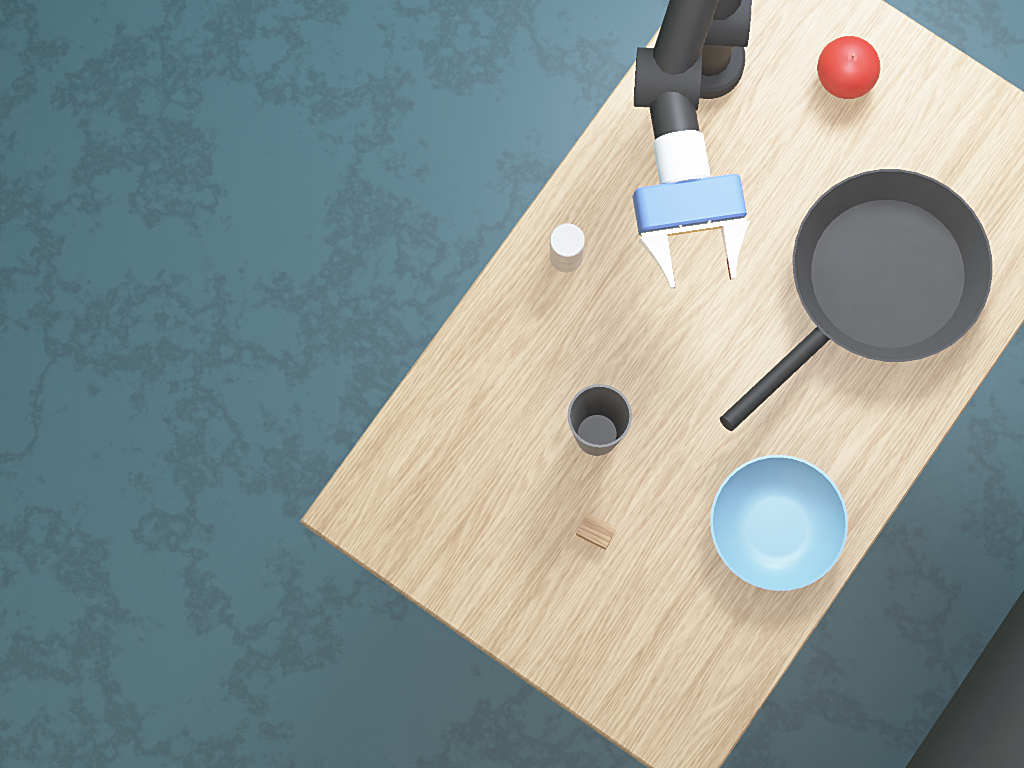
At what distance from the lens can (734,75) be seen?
316.6 centimetres

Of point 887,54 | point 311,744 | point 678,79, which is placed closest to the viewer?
point 678,79

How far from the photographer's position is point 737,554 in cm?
306.3

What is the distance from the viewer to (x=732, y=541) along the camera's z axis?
3.068 metres

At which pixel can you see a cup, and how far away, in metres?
(599,418), 3.108 metres

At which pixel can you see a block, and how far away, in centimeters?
[596,531], 306.6 centimeters

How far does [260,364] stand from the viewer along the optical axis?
3818 millimetres

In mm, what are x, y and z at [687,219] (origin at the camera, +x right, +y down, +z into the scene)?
(201, -188, 2967)

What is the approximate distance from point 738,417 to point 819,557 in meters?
0.194

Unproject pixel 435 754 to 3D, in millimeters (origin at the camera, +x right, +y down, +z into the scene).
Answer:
(-109, 529, 3696)

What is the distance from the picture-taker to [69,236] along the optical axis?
3.861 metres

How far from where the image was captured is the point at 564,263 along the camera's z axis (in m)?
3.109

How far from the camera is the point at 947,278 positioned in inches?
123.73

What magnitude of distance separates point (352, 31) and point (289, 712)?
3.383 feet

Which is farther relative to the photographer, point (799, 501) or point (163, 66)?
point (163, 66)

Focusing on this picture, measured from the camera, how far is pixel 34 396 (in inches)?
149.99

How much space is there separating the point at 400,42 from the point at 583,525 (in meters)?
1.125

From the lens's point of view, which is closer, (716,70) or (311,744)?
(716,70)

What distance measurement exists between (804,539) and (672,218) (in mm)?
423
